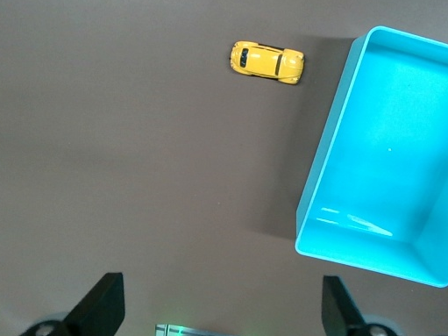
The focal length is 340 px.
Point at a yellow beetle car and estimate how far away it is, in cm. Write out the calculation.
Position in the image: (252, 59)
Edges: (230, 54), (302, 69)
Size in pixels = sqrt((302 - 230)^2 + (69 - 54)^2) = 74 px
Physical size: about 10.8 cm
Depth = focal length * physical size / size in pixels = 340 * 10.8 / 74 = 49.6 cm
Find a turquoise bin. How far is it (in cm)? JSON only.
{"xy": [424, 136], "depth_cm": 53.8}
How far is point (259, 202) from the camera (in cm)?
58.3
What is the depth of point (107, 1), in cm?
49.5
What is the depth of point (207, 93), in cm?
53.1
